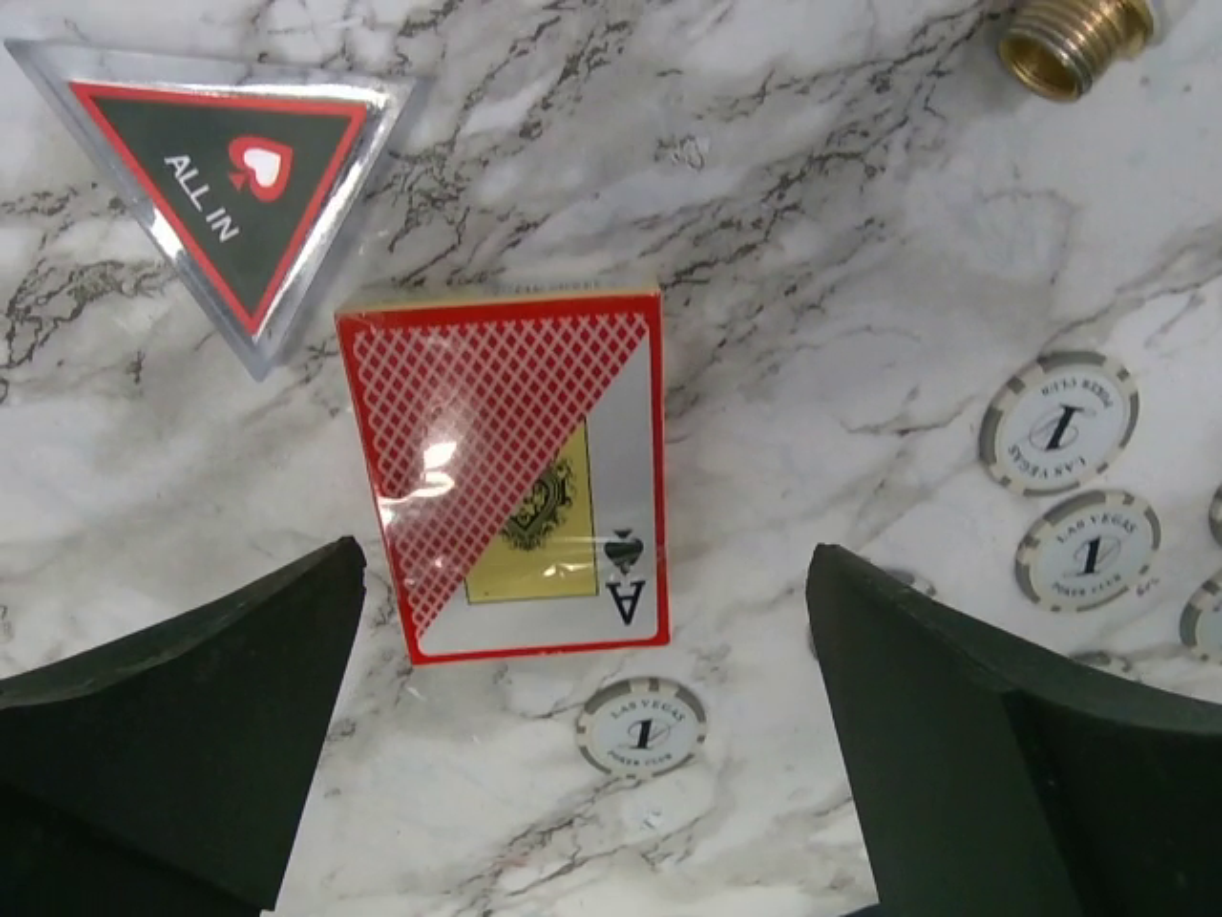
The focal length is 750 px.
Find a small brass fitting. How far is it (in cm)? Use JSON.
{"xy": [1058, 46], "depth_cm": 13.2}
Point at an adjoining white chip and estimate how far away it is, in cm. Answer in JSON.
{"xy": [1058, 425], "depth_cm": 19.0}
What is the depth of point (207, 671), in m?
0.093
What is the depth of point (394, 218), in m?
0.158
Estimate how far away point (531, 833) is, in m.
0.250
